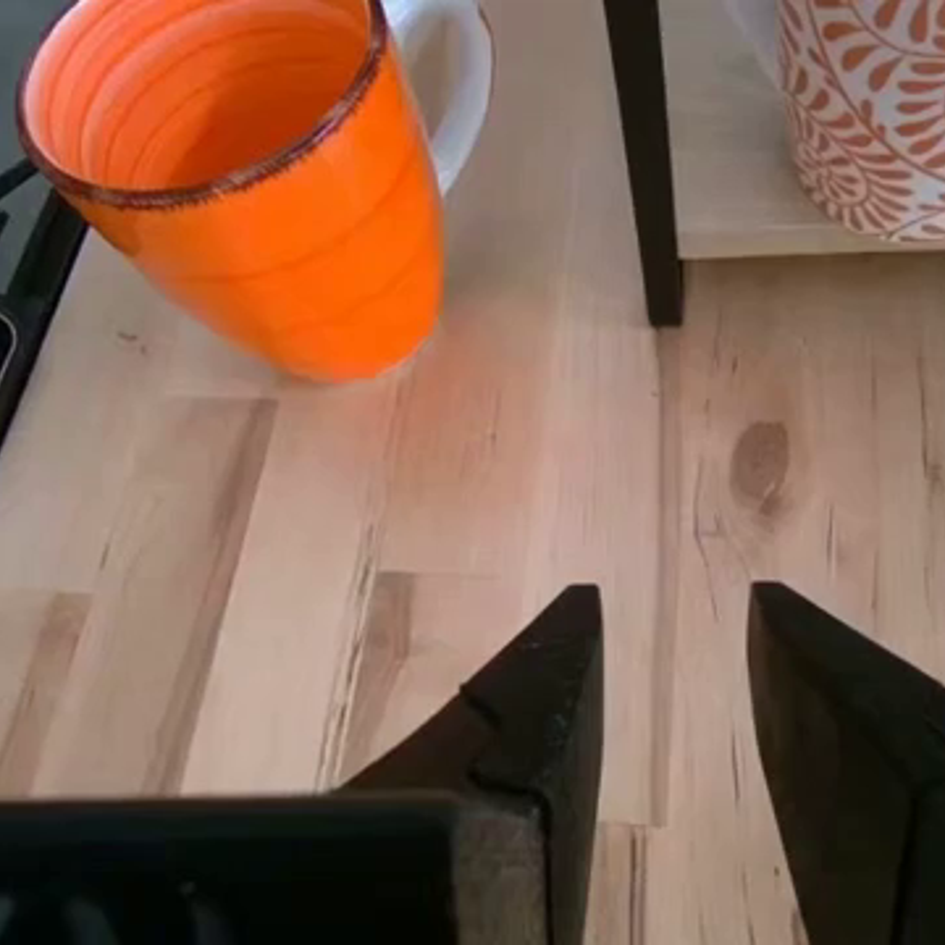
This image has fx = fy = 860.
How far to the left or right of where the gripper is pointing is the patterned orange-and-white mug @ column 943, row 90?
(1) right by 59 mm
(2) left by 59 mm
1
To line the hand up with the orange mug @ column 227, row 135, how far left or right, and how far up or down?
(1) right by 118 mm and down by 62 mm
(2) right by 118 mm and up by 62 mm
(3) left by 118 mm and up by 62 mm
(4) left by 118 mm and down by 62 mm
3
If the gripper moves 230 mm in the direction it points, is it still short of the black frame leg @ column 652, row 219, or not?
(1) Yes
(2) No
2
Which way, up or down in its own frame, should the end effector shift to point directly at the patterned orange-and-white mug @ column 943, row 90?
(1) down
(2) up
2
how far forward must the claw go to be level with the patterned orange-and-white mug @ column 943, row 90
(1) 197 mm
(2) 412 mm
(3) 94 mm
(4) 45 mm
3
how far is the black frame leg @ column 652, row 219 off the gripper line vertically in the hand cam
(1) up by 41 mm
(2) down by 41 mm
1
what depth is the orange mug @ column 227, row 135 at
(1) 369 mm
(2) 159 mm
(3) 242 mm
3
